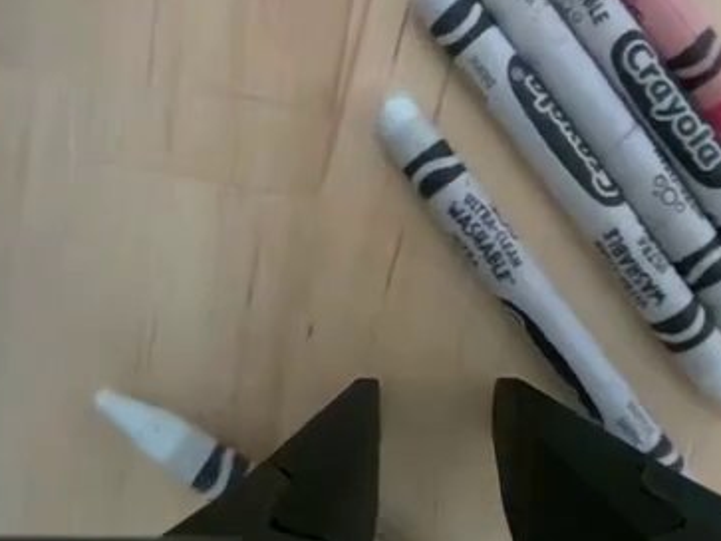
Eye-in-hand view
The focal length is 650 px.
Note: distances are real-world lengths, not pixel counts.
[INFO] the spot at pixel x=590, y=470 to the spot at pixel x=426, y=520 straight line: 2 inches
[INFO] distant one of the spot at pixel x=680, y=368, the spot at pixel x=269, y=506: The spot at pixel x=680, y=368
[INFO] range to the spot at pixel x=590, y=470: 3 inches
